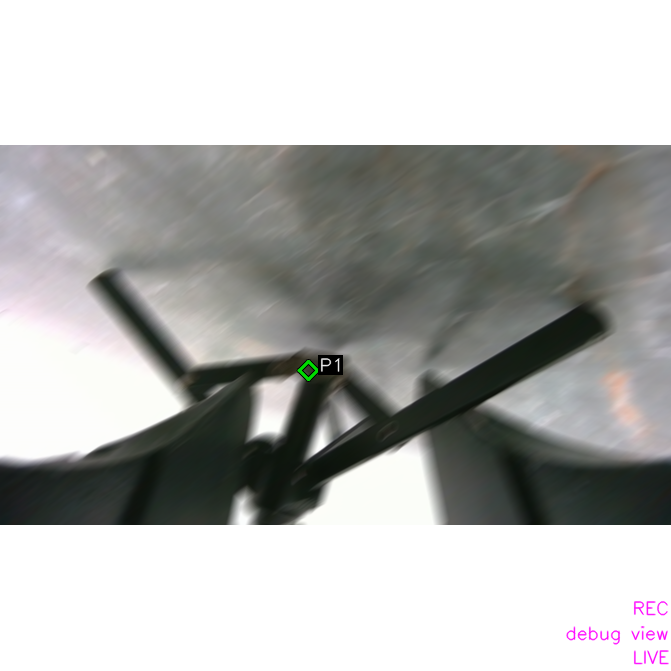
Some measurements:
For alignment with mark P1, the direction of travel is left.
